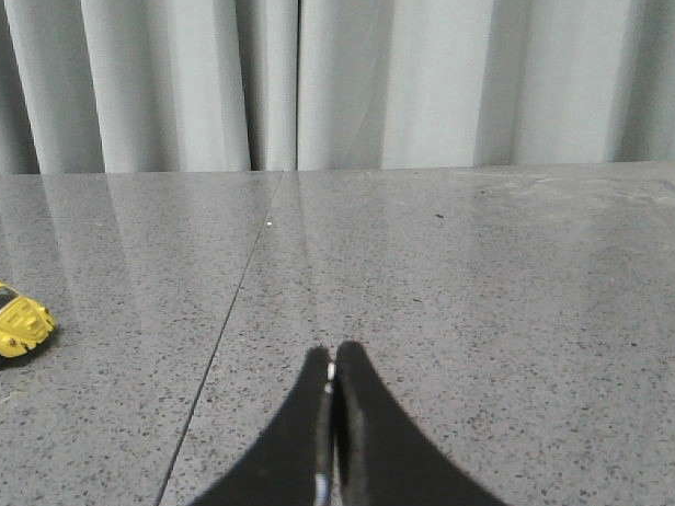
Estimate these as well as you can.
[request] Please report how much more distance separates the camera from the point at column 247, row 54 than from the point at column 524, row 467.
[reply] about 42.7cm
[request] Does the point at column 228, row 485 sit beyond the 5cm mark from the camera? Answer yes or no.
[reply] yes
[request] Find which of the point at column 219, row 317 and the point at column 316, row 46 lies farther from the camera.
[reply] the point at column 316, row 46
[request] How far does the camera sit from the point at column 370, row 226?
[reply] about 49.6cm
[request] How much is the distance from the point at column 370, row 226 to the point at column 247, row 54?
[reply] about 30.5cm
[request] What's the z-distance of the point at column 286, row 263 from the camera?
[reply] about 42.0cm
